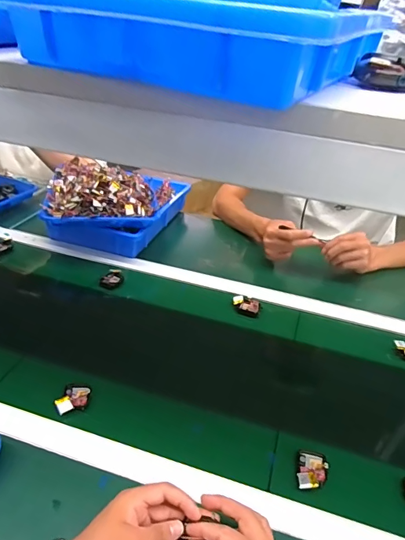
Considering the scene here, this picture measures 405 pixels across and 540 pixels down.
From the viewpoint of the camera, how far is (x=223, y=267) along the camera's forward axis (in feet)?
2.860

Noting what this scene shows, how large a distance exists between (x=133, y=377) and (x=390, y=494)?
0.974 m

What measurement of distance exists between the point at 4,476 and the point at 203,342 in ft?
3.114

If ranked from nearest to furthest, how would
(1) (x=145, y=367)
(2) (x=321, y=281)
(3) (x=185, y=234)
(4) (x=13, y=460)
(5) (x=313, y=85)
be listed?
(5) (x=313, y=85)
(4) (x=13, y=460)
(2) (x=321, y=281)
(3) (x=185, y=234)
(1) (x=145, y=367)

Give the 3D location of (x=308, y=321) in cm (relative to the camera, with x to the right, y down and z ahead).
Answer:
(19.7, 10.2, 75.4)

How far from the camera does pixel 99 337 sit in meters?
1.257

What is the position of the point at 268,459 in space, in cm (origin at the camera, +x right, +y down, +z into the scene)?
(8.5, 24.8, 49.4)

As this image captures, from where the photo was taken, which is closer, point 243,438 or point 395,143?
point 395,143

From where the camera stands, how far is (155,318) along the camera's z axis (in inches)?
51.75

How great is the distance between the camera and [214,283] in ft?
2.797

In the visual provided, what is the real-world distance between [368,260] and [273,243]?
201 millimetres

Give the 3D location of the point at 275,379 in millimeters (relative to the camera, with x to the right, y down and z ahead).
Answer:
(221, 342, 1199)

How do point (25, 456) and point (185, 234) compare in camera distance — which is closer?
point (25, 456)

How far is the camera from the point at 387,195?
0.893ft

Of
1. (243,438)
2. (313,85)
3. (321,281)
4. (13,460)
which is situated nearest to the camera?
(313,85)

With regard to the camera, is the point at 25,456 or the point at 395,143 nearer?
the point at 395,143

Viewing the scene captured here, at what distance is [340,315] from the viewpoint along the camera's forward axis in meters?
0.800

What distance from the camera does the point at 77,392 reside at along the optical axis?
0.545 metres

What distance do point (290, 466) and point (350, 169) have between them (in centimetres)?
38.0

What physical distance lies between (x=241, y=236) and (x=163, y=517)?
73.2 centimetres

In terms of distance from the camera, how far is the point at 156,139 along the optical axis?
0.280 meters

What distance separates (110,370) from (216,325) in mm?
388

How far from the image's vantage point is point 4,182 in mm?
1081
